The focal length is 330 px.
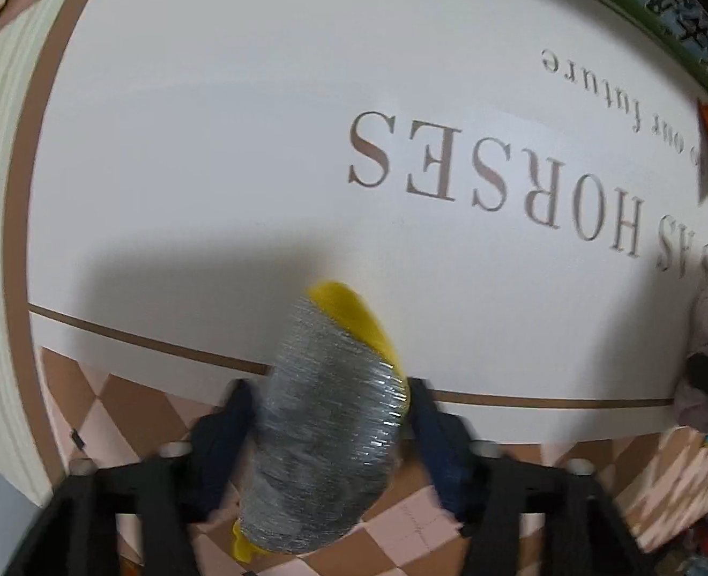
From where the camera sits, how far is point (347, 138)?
135 millimetres

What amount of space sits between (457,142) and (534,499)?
0.14 metres

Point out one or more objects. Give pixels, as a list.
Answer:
- tablecloth (218, 160)

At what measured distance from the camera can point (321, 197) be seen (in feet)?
0.46

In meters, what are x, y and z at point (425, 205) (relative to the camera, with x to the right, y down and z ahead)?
(0.031, -0.036, 0.139)

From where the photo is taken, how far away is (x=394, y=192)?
0.455 feet

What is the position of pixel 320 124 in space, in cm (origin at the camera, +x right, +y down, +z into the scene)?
(-1.4, -7.2, 13.4)

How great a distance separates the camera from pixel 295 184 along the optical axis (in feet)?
0.46

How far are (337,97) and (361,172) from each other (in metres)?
0.04

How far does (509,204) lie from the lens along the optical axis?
139mm

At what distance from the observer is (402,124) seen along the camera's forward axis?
0.437ft

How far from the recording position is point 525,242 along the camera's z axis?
0.14 meters

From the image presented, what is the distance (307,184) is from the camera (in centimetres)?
13.9
